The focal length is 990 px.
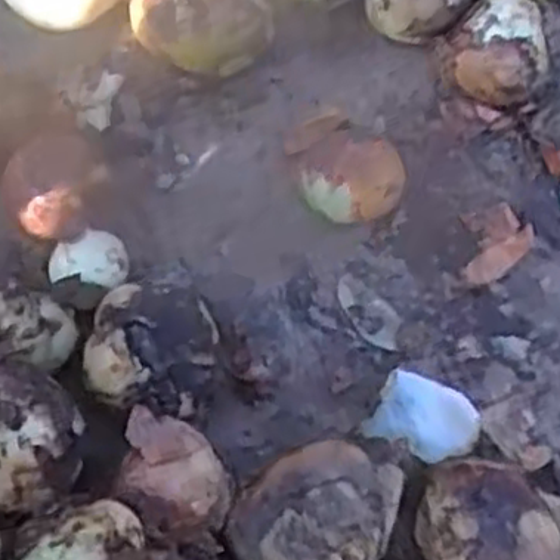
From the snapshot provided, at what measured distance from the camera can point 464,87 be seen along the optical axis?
0.556 m

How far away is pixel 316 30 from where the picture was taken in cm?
57.7

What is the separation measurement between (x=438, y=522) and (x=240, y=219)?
0.190m

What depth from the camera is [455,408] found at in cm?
49.6

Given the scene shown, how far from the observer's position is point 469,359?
0.523m

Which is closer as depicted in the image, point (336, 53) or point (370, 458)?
point (370, 458)

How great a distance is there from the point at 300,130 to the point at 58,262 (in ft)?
0.533

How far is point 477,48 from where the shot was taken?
0.543m

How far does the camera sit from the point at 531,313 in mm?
536

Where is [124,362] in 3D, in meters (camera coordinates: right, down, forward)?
(-0.072, 0.038, 0.455)

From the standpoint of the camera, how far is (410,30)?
1.830 feet

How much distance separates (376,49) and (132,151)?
159mm

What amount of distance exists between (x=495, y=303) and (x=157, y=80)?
0.222 metres

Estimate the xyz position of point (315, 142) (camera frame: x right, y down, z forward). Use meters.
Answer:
(0.019, -0.076, 0.545)

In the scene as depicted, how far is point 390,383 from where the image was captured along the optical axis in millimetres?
500

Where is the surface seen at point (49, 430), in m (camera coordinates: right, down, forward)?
(-0.101, 0.066, 0.432)

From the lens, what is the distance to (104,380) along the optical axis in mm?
458

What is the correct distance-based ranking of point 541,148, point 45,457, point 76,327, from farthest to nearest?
point 541,148
point 76,327
point 45,457

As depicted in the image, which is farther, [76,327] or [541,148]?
[541,148]

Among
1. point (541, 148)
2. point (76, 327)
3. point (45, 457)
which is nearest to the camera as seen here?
point (45, 457)

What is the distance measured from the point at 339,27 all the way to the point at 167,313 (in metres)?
0.219

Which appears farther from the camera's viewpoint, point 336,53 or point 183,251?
point 336,53

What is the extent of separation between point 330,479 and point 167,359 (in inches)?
3.61
